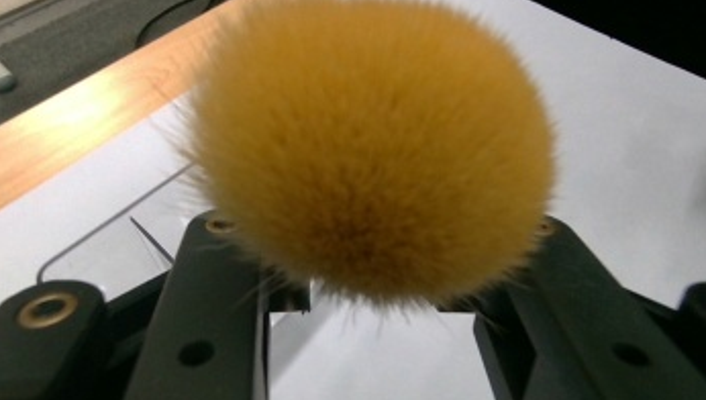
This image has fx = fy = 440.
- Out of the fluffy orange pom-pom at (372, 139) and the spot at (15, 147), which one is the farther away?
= spot at (15, 147)
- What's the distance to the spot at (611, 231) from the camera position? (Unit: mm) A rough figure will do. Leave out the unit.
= 337
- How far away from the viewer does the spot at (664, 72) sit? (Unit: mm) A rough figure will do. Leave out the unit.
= 452
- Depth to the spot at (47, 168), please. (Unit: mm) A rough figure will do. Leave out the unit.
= 339
